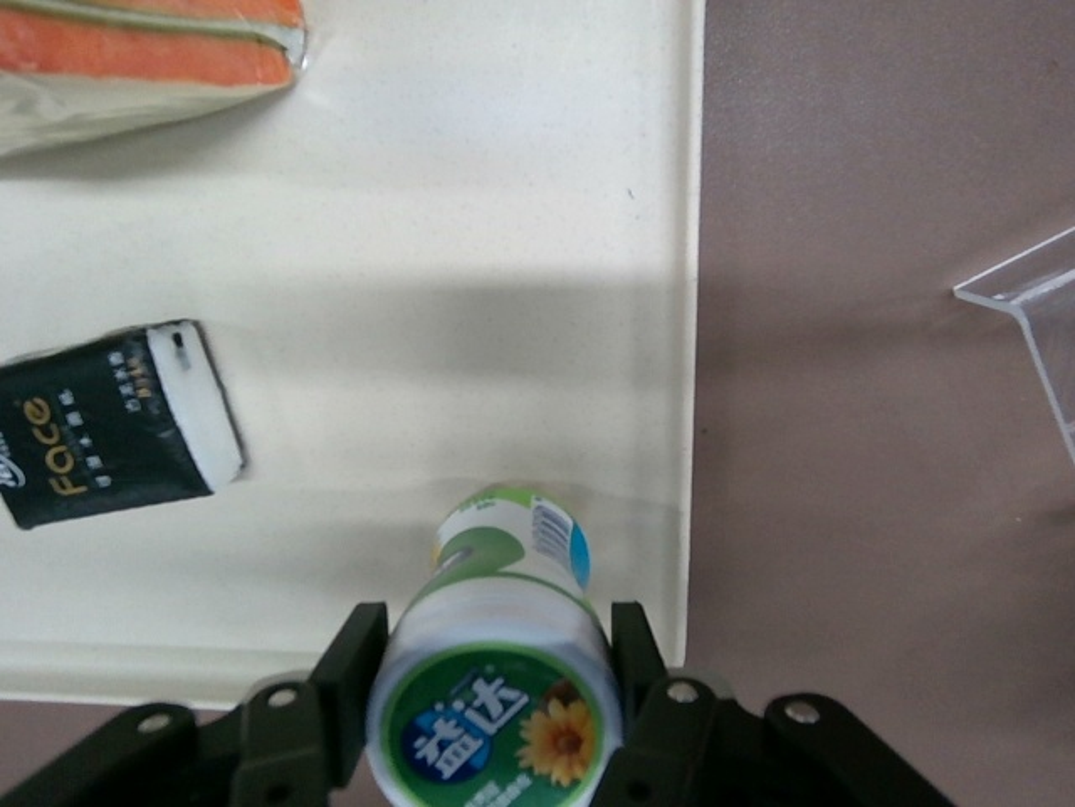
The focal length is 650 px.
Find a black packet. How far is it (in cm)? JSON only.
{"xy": [116, 422], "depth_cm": 19.5}
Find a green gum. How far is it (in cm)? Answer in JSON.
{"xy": [498, 661], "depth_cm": 12.7}
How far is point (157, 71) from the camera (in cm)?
15.0
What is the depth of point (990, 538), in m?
0.210
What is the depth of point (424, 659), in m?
0.126
